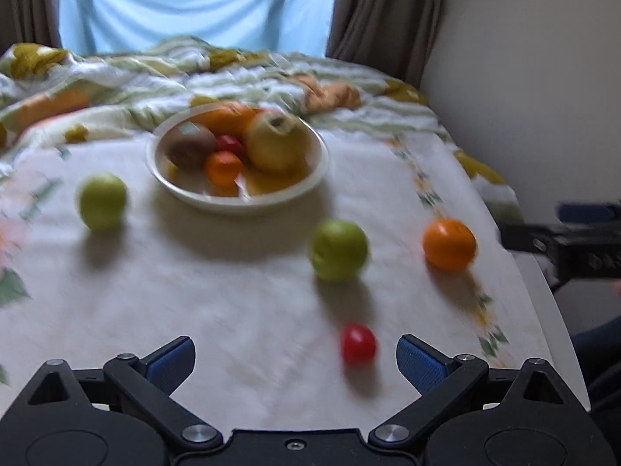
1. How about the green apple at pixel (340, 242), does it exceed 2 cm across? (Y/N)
Y.
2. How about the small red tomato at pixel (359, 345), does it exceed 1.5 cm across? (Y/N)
Y.
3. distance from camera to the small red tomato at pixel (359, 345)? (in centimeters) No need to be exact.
Around 23 cm.
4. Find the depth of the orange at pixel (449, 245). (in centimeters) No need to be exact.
Around 29 cm.
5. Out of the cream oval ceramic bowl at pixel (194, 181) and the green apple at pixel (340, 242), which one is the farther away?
The cream oval ceramic bowl.
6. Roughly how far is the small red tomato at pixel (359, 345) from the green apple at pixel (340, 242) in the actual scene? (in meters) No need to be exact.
Around 0.08 m.
